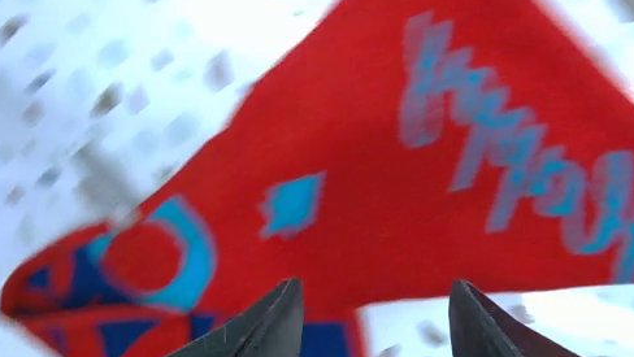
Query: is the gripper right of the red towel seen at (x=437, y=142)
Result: no
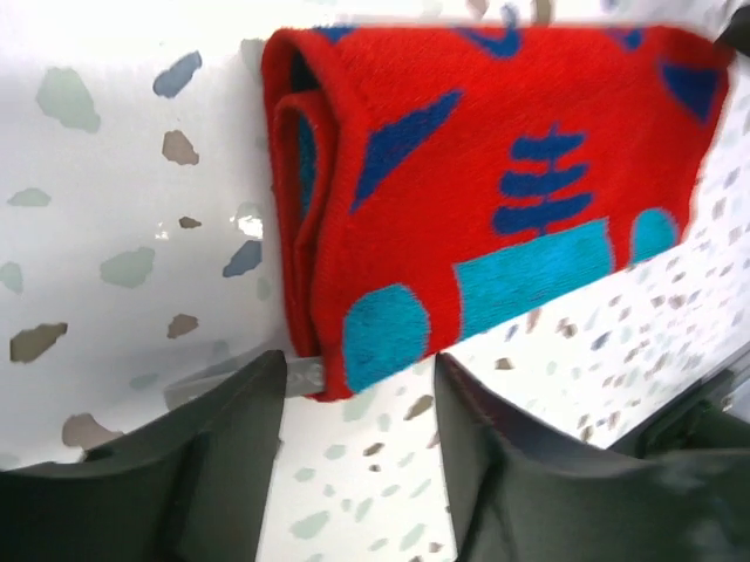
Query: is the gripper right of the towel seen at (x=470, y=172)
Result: no
